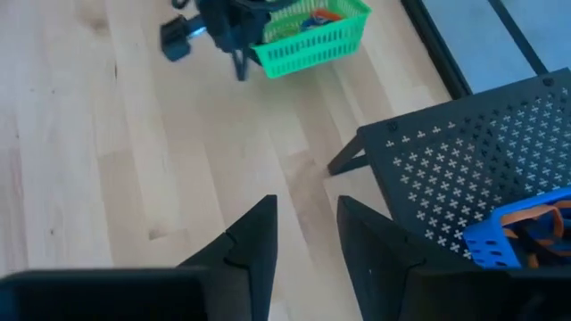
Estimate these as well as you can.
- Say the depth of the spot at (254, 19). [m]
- About 0.289 m from the camera.
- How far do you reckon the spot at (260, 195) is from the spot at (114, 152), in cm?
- Around 20.7 cm.
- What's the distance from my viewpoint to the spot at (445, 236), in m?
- I'd estimate 0.233 m.
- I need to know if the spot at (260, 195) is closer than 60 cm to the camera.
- yes
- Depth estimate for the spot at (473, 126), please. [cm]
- Its depth is about 26.3 cm.
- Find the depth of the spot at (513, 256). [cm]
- Depth: 17.6 cm.
